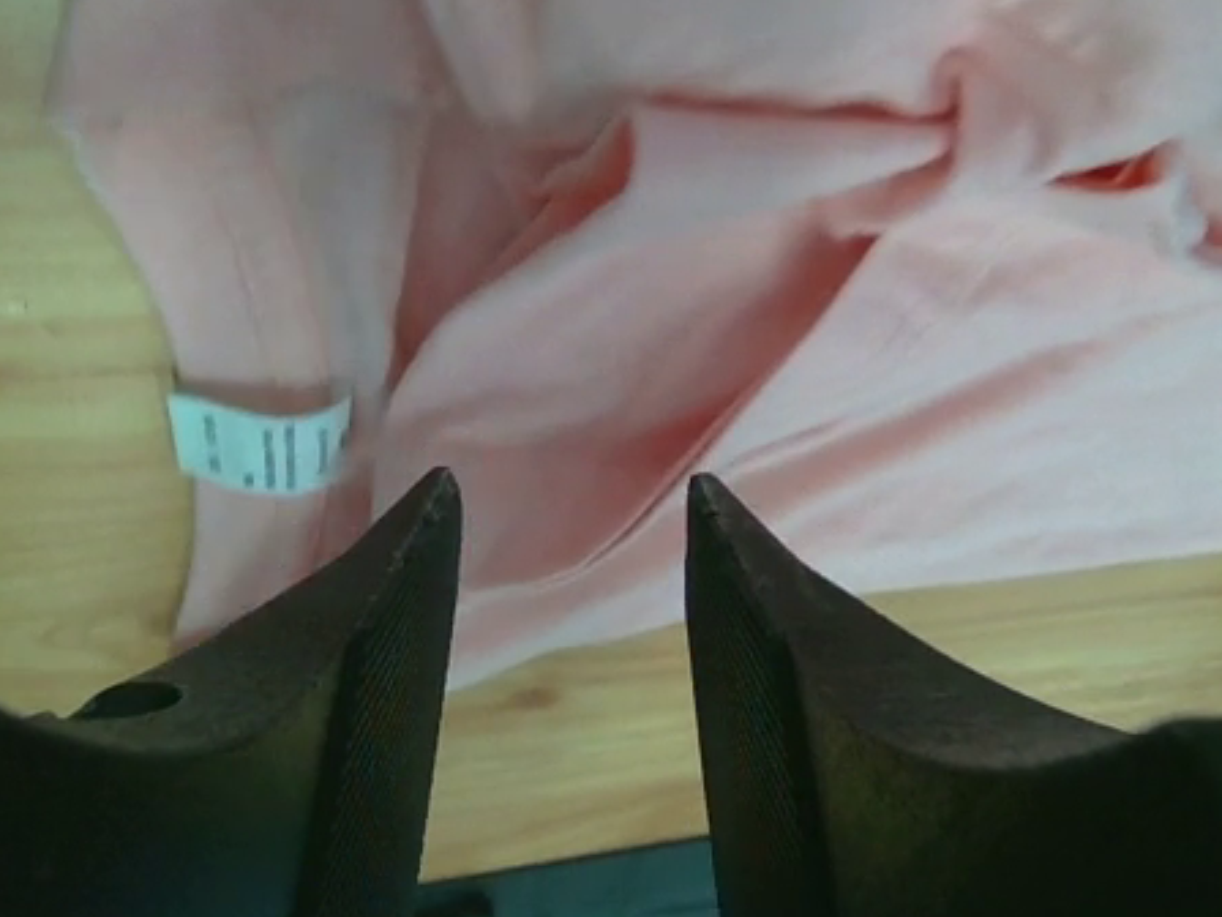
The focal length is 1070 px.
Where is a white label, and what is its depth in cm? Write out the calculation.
Position in the image: (263, 446)
Endpoints: (173, 439), (345, 448)
Size in pixels = √((345 − 173)² + (448 − 439)²) = 172 px
Real size ≈ 3.3 cm
Depth = focal length × real size ÷ size in pixels = 1070 × 3.3 ÷ 172 = 20.5 cm
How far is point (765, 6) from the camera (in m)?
0.144
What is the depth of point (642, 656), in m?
0.315
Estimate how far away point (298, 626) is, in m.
0.090
